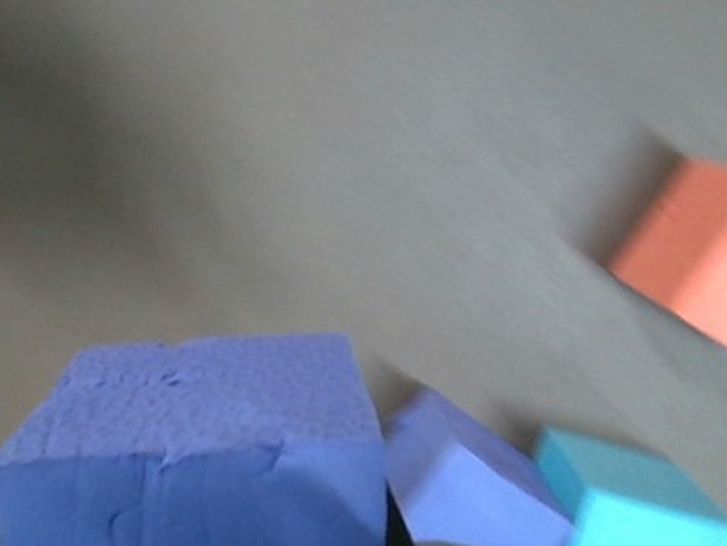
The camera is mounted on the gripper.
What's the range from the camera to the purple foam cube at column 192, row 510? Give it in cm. 11.6 cm from the camera.
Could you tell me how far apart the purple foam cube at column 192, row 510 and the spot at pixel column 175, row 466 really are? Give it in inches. approx 0.3 in
